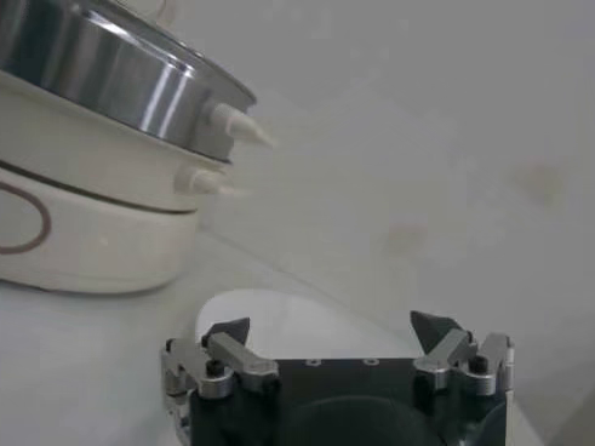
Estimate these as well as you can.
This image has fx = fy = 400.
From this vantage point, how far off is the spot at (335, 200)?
Roughly 0.664 m from the viewpoint.
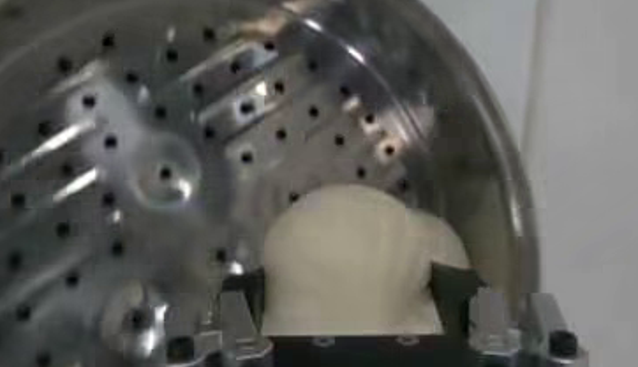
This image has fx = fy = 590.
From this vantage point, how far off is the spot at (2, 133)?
Roughly 0.276 m from the viewpoint.
